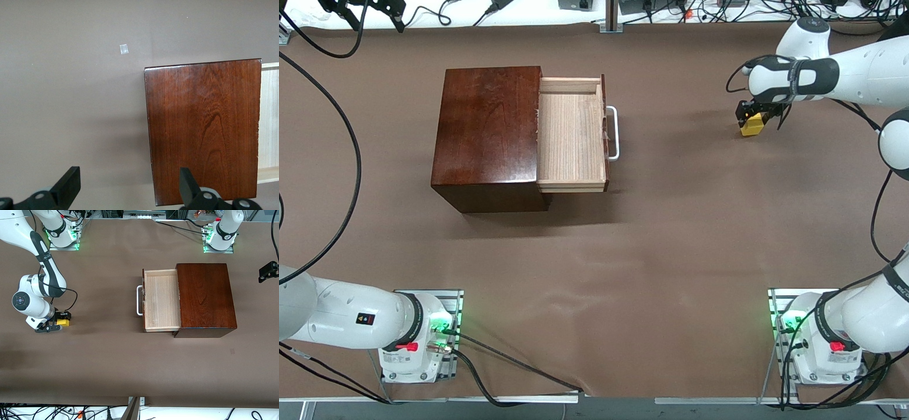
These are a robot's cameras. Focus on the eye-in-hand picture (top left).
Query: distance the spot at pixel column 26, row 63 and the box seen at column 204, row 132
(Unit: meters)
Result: 0.591 meters
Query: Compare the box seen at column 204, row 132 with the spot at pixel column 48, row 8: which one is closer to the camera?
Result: the box seen at column 204, row 132
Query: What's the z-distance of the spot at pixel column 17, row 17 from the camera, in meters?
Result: 0.535 meters
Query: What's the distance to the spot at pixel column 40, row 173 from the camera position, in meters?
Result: 0.626 meters
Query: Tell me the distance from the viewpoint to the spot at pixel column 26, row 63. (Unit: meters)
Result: 0.559 meters
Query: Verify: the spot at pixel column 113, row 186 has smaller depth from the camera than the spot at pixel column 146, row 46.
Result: nope
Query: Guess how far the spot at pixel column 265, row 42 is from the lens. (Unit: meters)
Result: 0.556 meters
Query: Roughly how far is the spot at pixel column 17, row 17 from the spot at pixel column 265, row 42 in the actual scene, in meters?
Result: 0.810 meters
